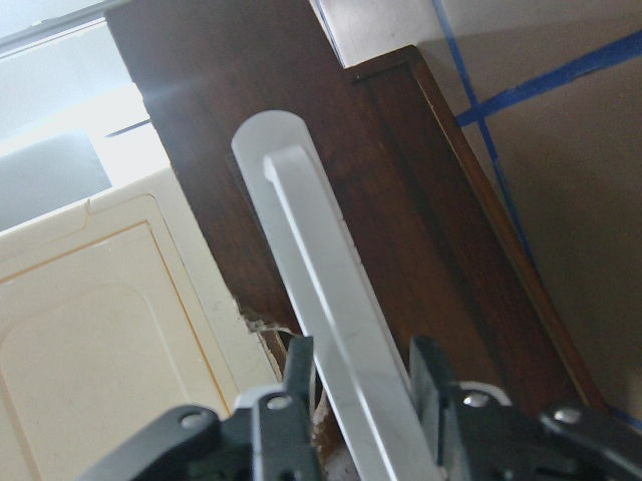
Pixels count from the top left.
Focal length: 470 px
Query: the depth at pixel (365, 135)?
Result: Roughly 7.2 inches from the viewpoint.
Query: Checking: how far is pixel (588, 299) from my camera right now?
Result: About 12.3 inches.
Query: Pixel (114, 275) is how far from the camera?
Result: About 13.1 inches.
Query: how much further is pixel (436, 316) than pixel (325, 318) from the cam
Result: Roughly 2.1 inches.
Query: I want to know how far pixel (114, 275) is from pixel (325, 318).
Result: Around 9.4 inches, point to point.
